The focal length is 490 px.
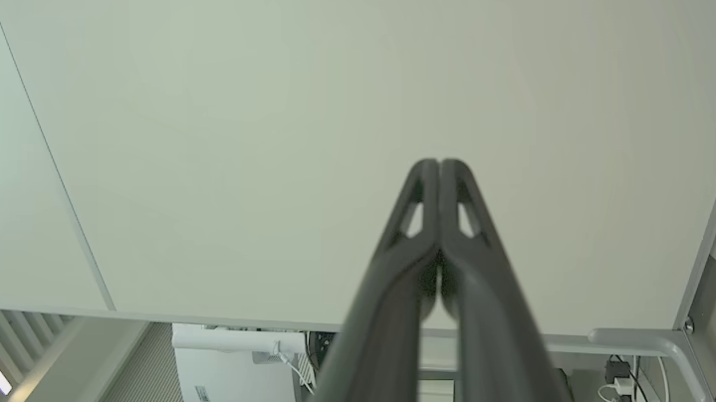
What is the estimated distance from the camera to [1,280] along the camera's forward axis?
113.3 centimetres

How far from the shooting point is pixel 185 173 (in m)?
0.896

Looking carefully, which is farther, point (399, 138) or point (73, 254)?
point (73, 254)

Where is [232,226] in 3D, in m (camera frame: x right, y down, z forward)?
(-0.224, 0.043, 0.950)

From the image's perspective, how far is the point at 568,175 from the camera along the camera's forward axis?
2.514ft

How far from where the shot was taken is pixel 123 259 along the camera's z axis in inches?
41.09

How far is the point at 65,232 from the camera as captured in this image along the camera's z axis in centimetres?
102.0

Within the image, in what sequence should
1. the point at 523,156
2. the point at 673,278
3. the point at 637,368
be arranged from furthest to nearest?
1. the point at 637,368
2. the point at 673,278
3. the point at 523,156

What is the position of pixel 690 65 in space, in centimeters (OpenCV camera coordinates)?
(48.1, -19.5, 62.3)

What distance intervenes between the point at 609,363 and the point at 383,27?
1196mm

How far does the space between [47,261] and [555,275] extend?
991mm

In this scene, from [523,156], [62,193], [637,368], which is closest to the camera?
[523,156]

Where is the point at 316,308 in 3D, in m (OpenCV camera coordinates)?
(-0.081, 0.216, 1.045)

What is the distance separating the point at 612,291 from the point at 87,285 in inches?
41.13

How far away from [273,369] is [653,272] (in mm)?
879

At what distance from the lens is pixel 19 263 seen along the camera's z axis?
1092mm

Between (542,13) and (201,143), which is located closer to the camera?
(542,13)

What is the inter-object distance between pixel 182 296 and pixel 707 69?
104.3 cm

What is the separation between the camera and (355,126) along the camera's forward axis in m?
0.786

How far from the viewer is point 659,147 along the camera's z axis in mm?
706

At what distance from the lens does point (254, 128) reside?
820mm

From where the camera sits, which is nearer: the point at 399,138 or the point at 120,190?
the point at 399,138

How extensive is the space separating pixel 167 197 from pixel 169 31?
0.312m
